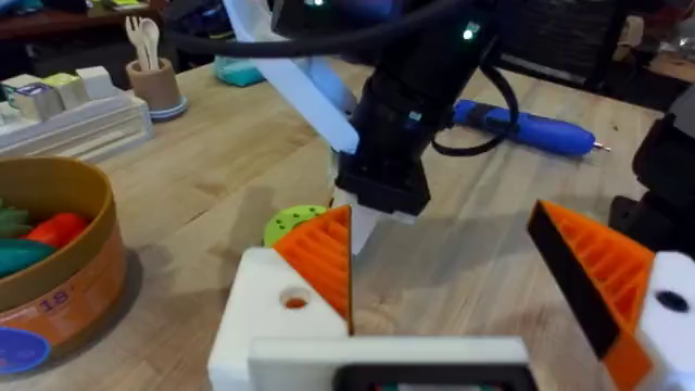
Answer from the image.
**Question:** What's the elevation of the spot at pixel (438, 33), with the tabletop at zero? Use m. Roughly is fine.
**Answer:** Approximately 0.23 m.

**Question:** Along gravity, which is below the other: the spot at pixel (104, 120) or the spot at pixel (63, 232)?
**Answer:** The spot at pixel (104, 120).

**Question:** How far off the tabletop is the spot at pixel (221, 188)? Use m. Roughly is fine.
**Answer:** Approximately 0.00 m.

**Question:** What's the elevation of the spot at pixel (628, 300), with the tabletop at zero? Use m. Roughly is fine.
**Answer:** Approximately 0.21 m.

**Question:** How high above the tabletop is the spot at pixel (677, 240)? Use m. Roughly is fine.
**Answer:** Approximately 0.05 m.

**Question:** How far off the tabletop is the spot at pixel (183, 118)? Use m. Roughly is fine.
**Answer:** Approximately 0.00 m.

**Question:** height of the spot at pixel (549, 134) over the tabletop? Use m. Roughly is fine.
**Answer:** Approximately 0.03 m.

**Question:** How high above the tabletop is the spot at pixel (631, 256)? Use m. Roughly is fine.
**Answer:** Approximately 0.21 m.

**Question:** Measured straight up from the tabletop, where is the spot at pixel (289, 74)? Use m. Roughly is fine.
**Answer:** Approximately 0.19 m.

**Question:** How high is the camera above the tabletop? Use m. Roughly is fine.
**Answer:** Approximately 0.28 m.

